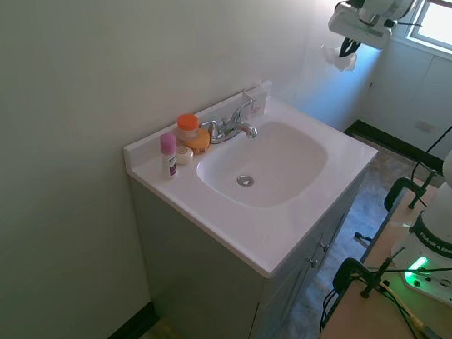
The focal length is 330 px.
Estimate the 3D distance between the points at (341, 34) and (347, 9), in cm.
7.3
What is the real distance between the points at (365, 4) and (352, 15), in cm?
14.7
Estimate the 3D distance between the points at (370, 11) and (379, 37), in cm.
18.5
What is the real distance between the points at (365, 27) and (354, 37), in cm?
4.4
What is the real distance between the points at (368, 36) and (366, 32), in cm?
1.5
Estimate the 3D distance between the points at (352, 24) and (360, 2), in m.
0.174
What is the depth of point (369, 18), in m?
0.972
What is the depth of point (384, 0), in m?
0.841
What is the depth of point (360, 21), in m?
0.999
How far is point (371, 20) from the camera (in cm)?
97.5
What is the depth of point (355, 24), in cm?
101.7
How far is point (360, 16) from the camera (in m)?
0.981
